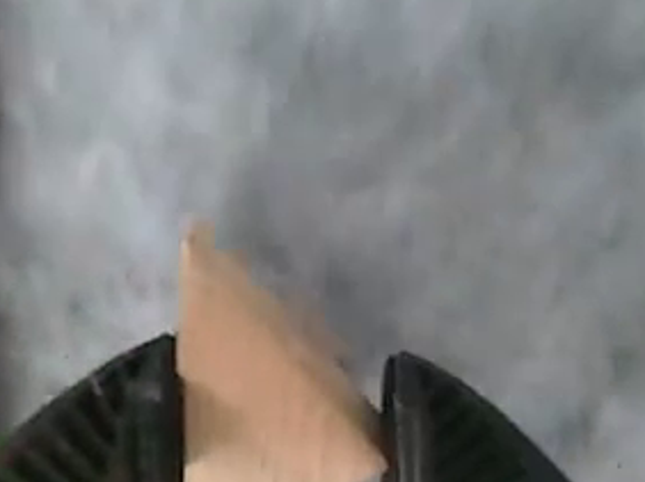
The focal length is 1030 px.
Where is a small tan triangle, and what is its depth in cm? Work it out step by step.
Location: (280, 428)
Endpoints: (186, 407), (373, 415)
Apparent size = sqrt((373 - 186)^2 + (415 - 407)^2) = 187 px
Actual size ≈ 2.1 cm
Depth = focal length * actual size / apparent size = 1030 * 2.1 / 187 = 11.6 cm
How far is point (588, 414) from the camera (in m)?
0.133
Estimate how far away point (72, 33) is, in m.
0.116
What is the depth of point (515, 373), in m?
0.132
